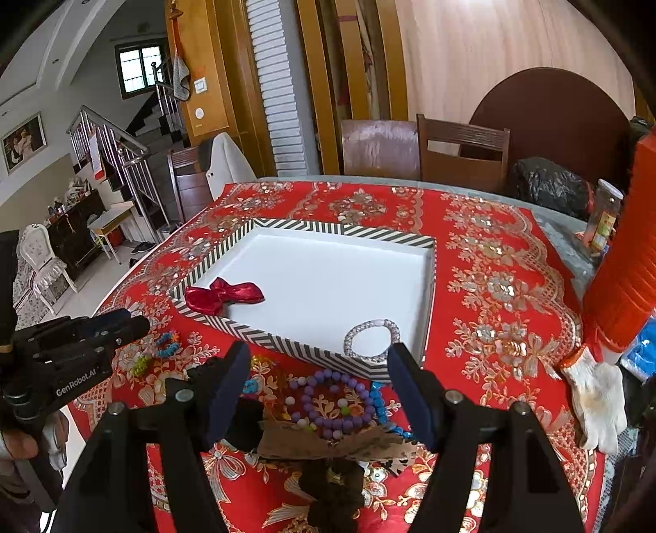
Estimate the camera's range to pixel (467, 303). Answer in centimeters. 28.6 centimeters
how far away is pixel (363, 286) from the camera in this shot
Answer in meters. 0.331 meters
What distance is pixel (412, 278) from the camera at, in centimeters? 33.1 centimeters
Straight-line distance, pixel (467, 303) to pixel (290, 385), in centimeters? 24.1 centimeters
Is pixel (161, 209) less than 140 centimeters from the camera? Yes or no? no
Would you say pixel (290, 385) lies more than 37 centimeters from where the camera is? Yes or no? no
